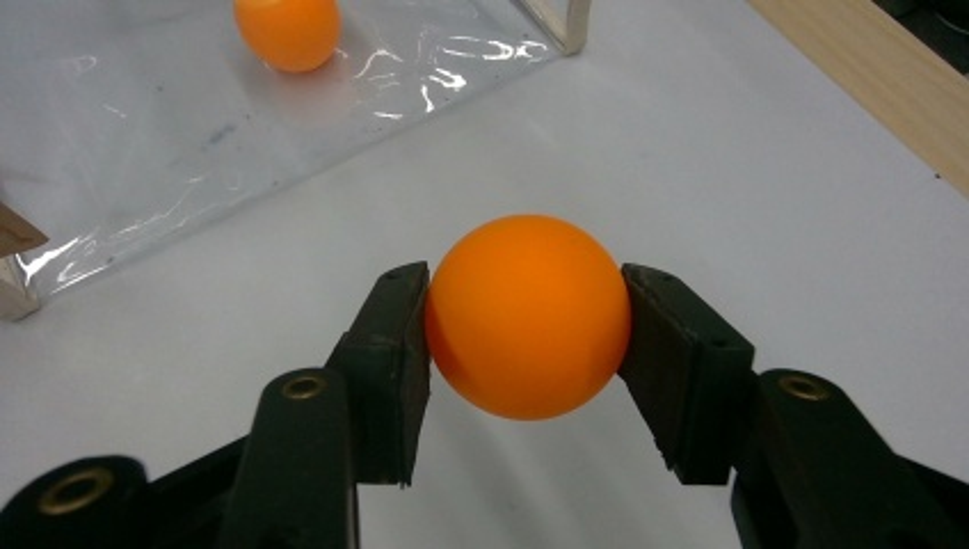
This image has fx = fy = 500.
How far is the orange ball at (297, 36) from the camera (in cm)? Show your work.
Physical span: about 3.5 cm
Endpoints: (243, 36), (337, 36)
Apparent span = 337 - 243 = 94 px
Depth = focal length * physical span / apparent span = 500 * 3.5 / 94 = 18.6 cm
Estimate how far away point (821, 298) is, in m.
0.19
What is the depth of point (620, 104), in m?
0.22
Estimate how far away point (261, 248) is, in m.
0.18
